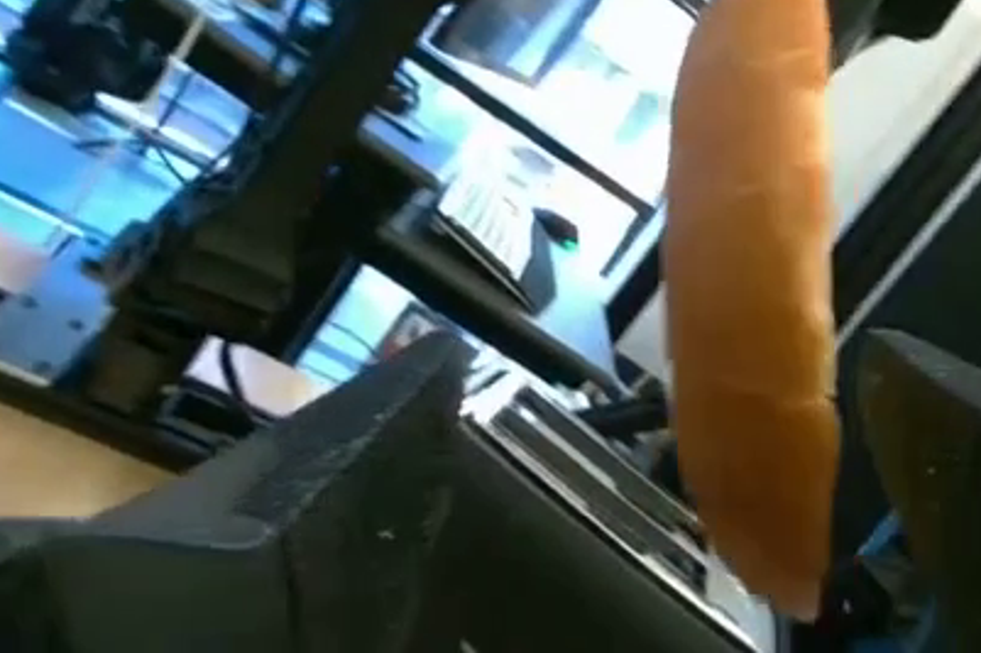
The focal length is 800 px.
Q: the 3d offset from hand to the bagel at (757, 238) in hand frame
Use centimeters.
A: 1.1 centimeters to the right, then 2.0 centimeters up, then 0.5 centimeters back.
